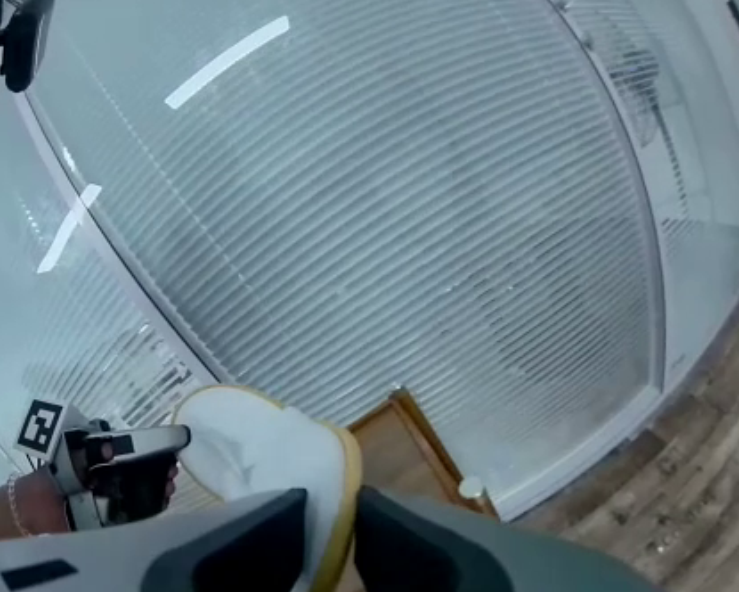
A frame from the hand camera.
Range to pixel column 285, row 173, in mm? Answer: 453 mm or so.
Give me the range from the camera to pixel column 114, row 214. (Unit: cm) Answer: Its depth is about 40.0 cm.
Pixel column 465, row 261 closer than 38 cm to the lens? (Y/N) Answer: N
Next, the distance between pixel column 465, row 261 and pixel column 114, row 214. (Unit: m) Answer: Estimated: 0.699 m.
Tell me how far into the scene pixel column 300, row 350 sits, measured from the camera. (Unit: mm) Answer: 504 mm, roughly.
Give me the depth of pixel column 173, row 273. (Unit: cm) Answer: The depth is 44.2 cm.
